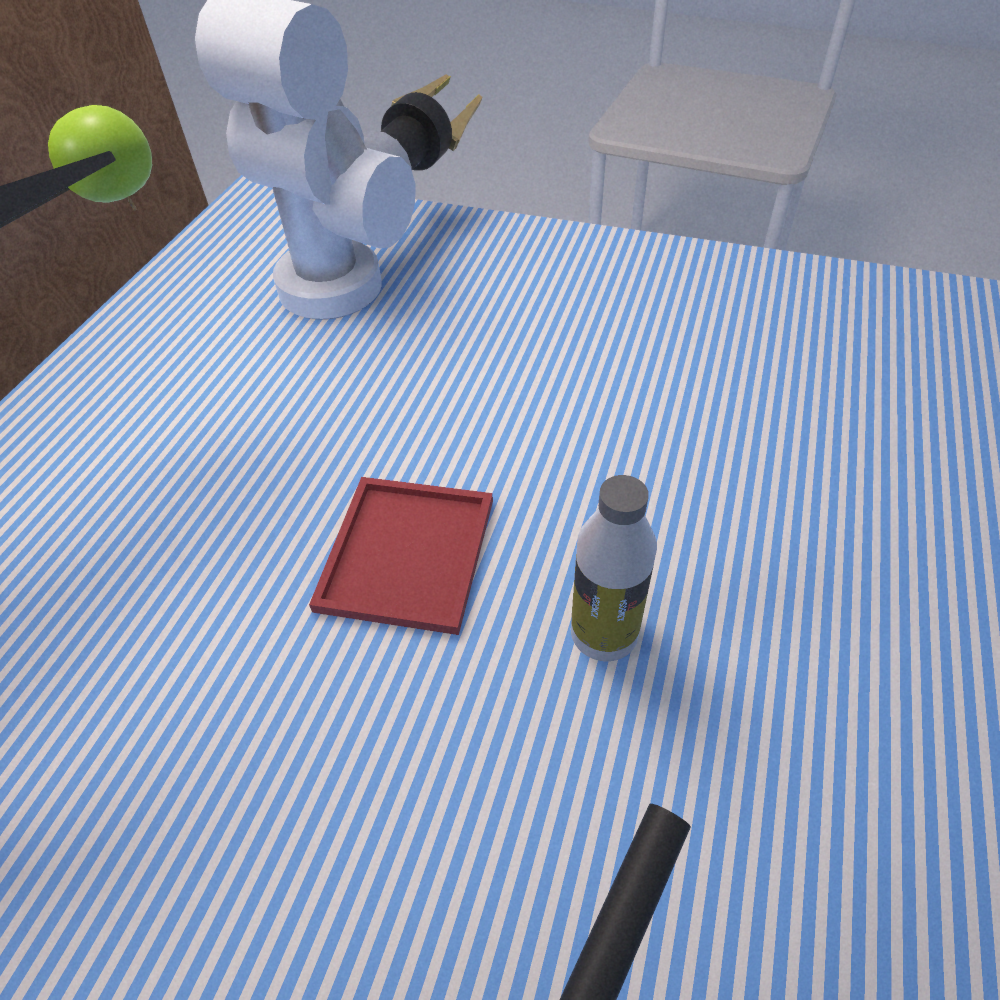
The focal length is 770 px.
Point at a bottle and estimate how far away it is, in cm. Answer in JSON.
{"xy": [613, 571], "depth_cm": 49.4}
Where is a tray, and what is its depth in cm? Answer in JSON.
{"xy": [405, 555], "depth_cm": 64.9}
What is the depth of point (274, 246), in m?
0.97
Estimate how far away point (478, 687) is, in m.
0.57
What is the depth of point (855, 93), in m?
2.69
